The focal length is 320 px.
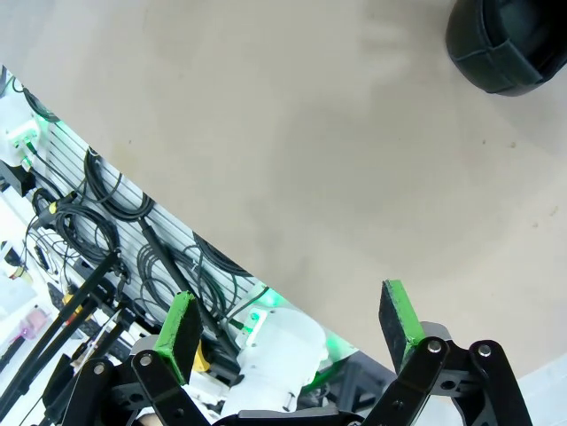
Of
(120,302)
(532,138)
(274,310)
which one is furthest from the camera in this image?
(120,302)

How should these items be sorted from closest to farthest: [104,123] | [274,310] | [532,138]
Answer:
1. [532,138]
2. [104,123]
3. [274,310]

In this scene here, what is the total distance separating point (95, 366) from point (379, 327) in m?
0.33

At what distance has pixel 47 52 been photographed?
30.1 cm

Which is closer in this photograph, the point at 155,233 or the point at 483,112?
the point at 483,112

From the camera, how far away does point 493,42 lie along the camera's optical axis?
111 millimetres

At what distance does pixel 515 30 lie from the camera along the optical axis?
0.10 m

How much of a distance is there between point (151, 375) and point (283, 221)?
244mm

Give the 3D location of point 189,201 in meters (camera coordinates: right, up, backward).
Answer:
(-0.104, 0.022, -0.347)

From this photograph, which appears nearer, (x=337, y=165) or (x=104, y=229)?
(x=337, y=165)

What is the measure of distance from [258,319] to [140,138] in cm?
40.4

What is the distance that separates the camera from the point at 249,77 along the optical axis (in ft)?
0.82

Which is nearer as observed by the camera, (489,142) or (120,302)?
(489,142)

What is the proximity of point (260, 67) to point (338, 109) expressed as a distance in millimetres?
73

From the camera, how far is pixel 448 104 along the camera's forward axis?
209 mm

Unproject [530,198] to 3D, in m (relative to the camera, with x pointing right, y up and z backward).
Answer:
(0.212, 0.020, -0.217)

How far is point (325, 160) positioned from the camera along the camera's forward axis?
0.27 meters

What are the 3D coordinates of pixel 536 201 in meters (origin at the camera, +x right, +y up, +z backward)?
(0.219, 0.018, -0.215)

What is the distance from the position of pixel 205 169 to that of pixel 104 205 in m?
0.42

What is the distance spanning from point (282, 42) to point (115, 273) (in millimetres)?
714

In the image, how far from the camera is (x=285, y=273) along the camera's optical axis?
0.35 m

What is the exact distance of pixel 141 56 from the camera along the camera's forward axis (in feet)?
0.88

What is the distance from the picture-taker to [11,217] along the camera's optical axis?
2.525ft
